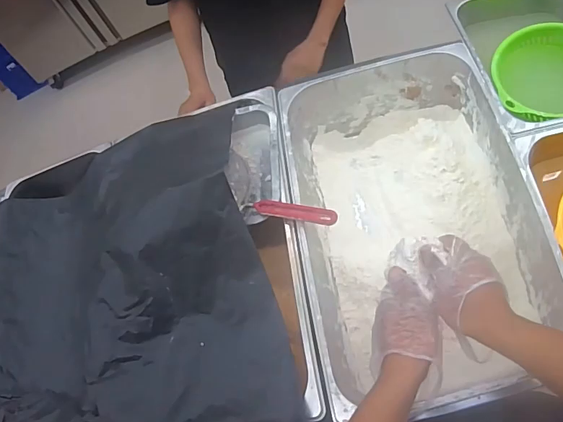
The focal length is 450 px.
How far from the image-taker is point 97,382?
0.602 metres

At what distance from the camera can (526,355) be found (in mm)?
371

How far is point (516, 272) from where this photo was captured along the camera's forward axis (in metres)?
0.614

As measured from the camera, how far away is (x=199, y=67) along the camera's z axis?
3.162ft

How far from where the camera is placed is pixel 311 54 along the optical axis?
0.980m

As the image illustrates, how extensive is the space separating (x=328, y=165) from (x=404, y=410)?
0.478 m

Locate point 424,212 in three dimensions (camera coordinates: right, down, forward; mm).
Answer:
(234, 3, 706)

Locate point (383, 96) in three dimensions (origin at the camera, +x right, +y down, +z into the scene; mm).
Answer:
(174, -200, 743)

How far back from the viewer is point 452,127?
0.723m

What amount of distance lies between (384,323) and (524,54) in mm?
590

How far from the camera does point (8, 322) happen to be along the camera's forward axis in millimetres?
730

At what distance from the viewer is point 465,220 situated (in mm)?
653

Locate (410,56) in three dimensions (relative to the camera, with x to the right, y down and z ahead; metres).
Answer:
(0.208, -0.258, 0.685)

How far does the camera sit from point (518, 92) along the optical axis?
739mm
